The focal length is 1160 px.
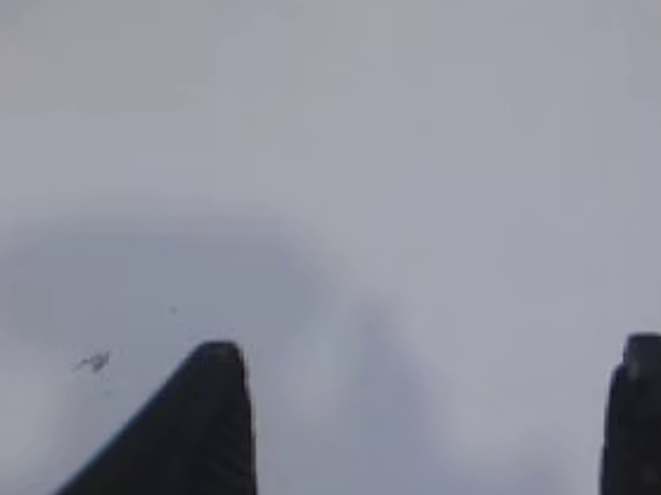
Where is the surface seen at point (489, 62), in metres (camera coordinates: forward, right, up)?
(0.367, 0.051, 0.059)

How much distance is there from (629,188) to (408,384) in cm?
9.3

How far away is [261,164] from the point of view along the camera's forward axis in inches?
13.72

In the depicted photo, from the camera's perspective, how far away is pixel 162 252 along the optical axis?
0.34m

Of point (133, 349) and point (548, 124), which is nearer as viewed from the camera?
point (133, 349)

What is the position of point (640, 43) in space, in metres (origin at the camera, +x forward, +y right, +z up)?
(0.373, 0.102, 0.067)

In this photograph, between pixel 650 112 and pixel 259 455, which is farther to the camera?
pixel 650 112

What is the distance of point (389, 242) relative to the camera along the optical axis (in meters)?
0.34

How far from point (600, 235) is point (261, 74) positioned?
0.12 metres

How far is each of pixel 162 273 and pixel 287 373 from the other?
1.79 inches

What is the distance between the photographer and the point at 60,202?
1.118 feet

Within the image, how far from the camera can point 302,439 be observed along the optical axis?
12.55 inches

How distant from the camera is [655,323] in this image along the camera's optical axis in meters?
0.34

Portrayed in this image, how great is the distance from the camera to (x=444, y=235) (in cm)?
34.3

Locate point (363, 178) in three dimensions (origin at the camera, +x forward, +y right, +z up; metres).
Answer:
(0.349, 0.010, 0.021)

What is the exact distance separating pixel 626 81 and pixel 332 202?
0.10 metres

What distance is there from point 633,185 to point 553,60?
5.0 cm

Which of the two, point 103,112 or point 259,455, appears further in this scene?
point 103,112

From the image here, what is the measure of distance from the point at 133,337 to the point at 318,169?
7.2 centimetres

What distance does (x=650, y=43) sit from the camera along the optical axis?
0.37 meters

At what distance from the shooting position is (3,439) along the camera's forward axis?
31.6 centimetres
